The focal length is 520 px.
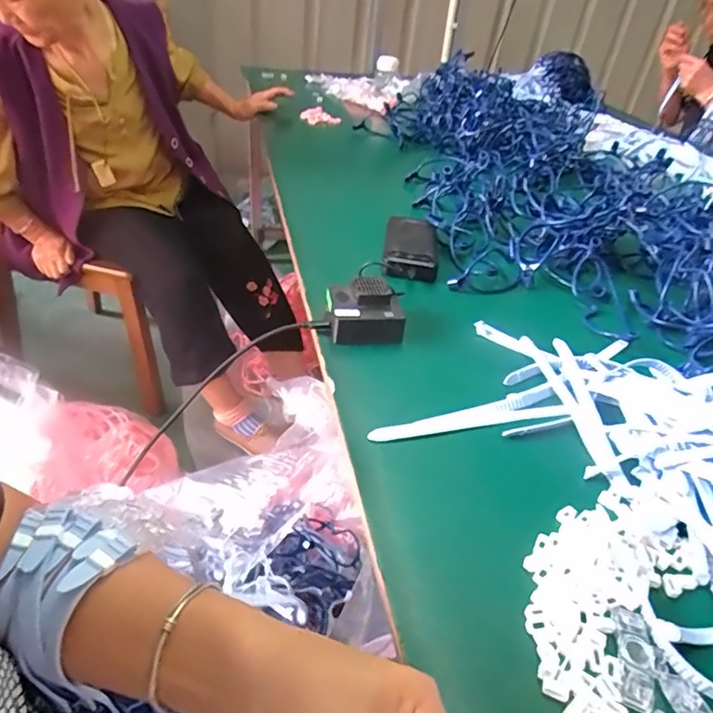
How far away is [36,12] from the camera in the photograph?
0.866m

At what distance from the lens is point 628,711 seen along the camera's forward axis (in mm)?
298

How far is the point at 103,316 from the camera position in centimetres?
186.1

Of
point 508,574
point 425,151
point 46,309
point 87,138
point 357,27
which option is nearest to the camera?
point 508,574

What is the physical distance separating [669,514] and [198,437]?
1.174m

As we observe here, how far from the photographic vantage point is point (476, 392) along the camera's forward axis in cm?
51.9

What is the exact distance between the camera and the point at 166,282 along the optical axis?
4.001 feet

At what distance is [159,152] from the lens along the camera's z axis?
121.9 cm

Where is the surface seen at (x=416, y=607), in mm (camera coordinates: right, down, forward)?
(44, 185, 387)

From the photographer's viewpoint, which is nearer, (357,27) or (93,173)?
(93,173)

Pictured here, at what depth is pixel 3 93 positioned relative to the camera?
1011 millimetres

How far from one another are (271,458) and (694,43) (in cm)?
217.5

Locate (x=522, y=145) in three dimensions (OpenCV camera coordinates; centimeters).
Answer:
(36.3, -46.2, 114.2)

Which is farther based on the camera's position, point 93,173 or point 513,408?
point 93,173

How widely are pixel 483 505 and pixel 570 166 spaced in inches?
35.32

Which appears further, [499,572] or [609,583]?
[499,572]

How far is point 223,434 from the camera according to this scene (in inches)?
52.91

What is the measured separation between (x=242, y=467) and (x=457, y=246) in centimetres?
47.3

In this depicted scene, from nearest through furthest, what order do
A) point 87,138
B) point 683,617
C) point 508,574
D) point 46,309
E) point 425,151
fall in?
point 683,617, point 508,574, point 87,138, point 425,151, point 46,309

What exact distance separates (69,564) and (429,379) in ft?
1.174

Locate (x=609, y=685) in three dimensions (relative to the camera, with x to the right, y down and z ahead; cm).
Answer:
(15.0, 19.4, 30.8)

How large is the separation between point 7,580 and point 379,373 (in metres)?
0.350

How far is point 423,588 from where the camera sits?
393mm
